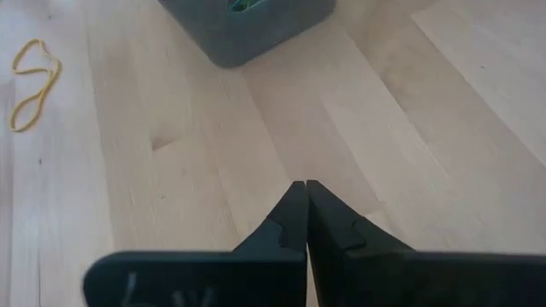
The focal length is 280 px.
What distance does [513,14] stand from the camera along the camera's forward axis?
20.4cm

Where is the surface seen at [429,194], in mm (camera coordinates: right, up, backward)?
(97, -25, -175)

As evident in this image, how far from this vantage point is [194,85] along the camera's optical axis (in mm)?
251

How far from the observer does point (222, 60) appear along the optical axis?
0.238m

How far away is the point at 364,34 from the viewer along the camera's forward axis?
0.228 meters

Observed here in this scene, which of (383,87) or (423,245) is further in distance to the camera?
(383,87)

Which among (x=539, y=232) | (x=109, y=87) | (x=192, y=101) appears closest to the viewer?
(x=539, y=232)

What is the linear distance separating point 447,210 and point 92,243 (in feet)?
0.823

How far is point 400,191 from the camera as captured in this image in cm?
17.9

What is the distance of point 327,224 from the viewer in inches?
2.85

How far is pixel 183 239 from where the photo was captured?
0.201 meters

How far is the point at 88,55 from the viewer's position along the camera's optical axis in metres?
0.300

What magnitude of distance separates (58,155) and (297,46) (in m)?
0.236

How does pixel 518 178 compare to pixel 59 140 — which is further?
pixel 59 140

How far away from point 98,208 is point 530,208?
29.5 cm

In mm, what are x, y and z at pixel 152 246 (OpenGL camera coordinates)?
(-87, -67, -205)

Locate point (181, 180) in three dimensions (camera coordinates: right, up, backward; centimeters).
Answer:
(-7.0, -2.1, -21.9)

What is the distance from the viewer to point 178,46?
273 millimetres

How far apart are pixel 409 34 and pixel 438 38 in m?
0.021

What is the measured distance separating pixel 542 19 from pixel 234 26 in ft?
0.713

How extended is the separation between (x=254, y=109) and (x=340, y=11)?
0.115 meters

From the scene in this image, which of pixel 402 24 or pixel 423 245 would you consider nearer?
pixel 423 245

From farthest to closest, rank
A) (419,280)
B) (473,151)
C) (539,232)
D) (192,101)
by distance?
(192,101) → (473,151) → (539,232) → (419,280)
